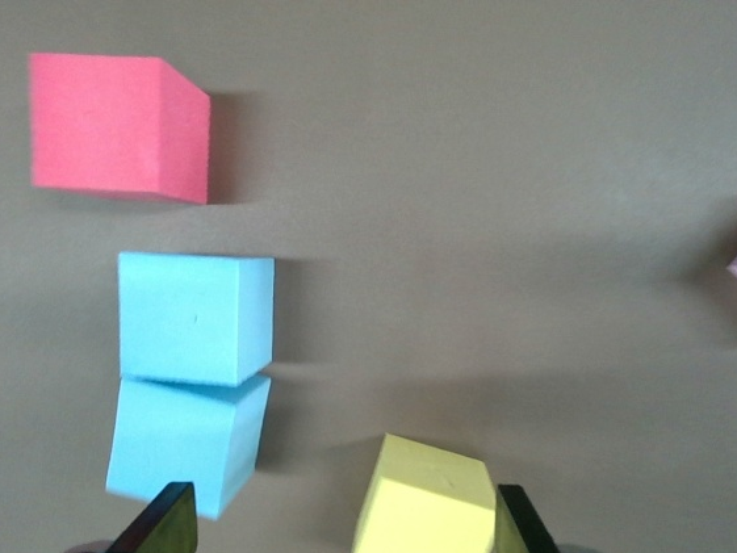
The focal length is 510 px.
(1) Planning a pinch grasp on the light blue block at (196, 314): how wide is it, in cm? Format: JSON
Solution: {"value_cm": 7.7}
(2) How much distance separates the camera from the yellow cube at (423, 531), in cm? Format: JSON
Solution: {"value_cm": 25.0}
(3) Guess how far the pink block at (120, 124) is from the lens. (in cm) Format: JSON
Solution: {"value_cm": 23.2}
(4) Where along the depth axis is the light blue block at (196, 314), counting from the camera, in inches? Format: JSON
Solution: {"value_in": 9.5}
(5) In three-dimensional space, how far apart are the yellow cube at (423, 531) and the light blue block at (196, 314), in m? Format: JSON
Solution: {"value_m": 0.153}
